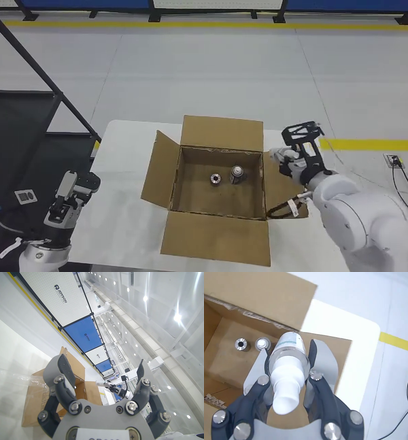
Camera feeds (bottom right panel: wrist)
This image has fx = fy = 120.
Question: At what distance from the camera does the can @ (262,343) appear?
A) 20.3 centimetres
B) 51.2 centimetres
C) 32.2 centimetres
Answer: C) 32.2 centimetres

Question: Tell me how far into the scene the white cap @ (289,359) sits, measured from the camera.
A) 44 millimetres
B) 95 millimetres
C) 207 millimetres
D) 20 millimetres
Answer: B) 95 millimetres

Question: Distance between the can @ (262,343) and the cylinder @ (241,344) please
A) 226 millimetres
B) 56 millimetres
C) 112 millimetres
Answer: C) 112 millimetres

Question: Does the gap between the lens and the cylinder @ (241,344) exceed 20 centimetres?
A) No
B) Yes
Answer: B) Yes

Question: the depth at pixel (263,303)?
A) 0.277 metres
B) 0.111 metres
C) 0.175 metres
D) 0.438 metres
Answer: A) 0.277 metres

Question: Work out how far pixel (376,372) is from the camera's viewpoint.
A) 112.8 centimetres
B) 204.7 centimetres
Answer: A) 112.8 centimetres

